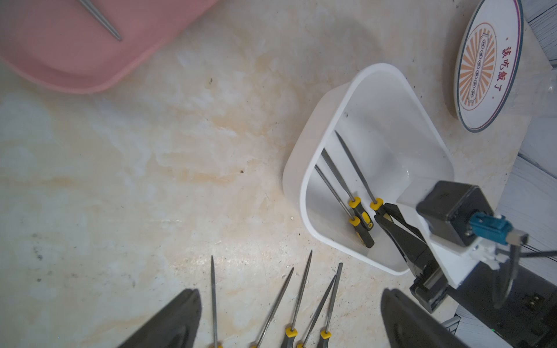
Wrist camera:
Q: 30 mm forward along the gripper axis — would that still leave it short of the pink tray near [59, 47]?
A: yep
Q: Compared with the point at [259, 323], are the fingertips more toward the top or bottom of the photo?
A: The fingertips are nearer the top of the photo than the point at [259, 323].
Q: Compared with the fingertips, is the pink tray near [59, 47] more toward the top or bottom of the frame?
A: The pink tray near [59, 47] is closer to the top edge than the fingertips.
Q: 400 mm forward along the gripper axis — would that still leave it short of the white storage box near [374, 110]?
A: nope
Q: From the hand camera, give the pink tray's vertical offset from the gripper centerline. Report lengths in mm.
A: Just 103 mm up.
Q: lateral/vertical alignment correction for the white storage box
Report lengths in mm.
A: You'd go 109 mm right and 54 mm up.
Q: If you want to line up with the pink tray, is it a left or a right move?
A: For the pink tray, it's left.
